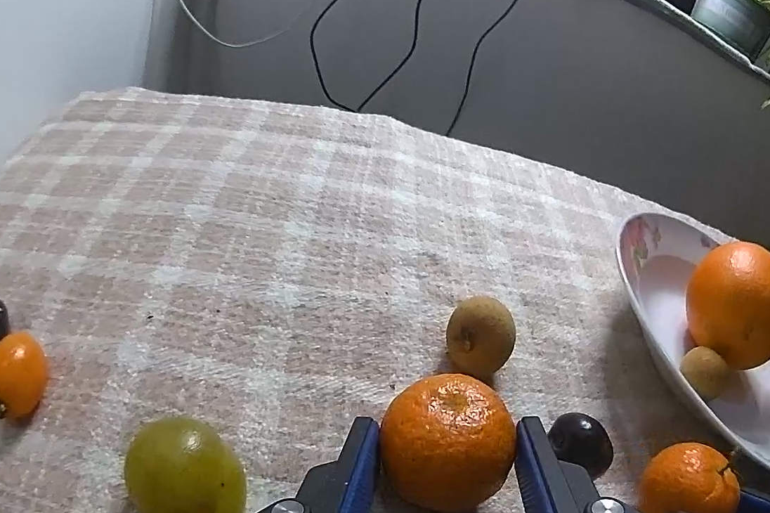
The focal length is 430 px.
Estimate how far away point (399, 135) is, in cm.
26.3
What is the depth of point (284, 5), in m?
0.38
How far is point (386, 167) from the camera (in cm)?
23.2
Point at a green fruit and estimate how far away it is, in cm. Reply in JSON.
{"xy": [184, 480], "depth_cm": 8.1}
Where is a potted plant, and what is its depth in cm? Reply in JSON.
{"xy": [746, 23], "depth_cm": 45.4}
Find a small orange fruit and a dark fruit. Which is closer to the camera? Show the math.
Small orange fruit: at (446, 438), depth ≈ 10.5 cm
Dark fruit: at (579, 438), depth ≈ 13.3 cm
Compare the depths: 10.5 < 13.3
Answer: small orange fruit
